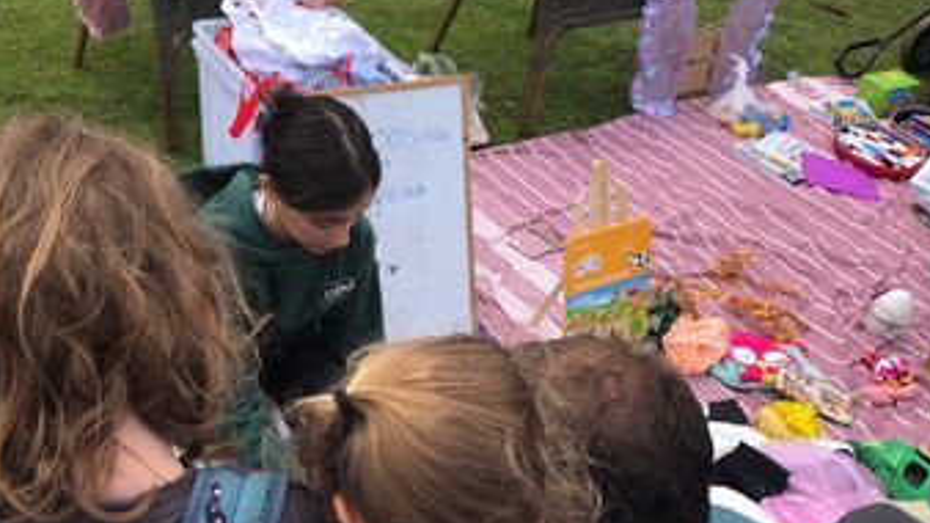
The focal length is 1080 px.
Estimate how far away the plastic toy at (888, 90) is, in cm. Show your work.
Edge pixels: (854, 91), (917, 91)
Real span ~ 30.0 cm
Span in the image = 917 - 854 = 63 px
Depth = focal length * real span / span in the image = 1080 * 30.0 / 63 = 514.3 cm
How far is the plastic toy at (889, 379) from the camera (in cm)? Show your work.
Edge pixels: (862, 384), (919, 384)
Real span ~ 18.7 cm
Span in the image = 919 - 862 = 57 px
Depth = focal length * real span / span in the image = 1080 * 18.7 / 57 = 354.3 cm
